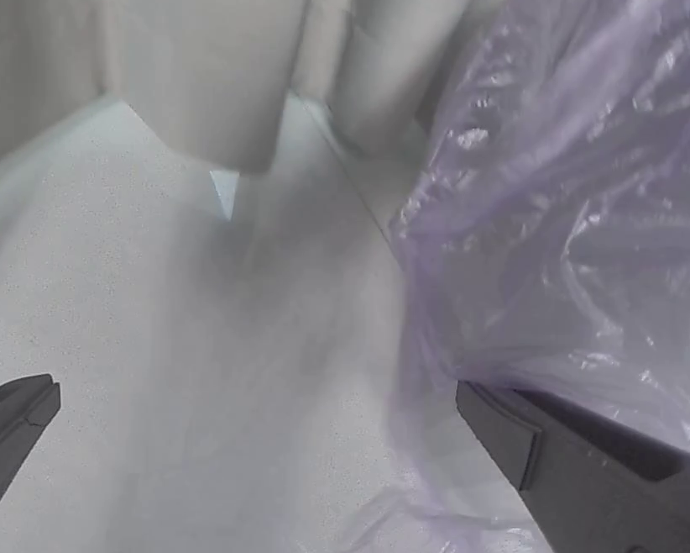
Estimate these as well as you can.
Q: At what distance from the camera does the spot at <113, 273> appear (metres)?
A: About 0.243 m.
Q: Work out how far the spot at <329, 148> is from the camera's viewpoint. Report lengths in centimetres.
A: It's 35.4 cm away.
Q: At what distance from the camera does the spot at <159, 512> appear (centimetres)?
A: That's 19.6 cm.
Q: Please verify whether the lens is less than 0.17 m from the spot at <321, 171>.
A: no
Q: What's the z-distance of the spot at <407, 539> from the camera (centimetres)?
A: Maybe 22.9 cm.
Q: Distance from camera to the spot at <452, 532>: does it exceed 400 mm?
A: no
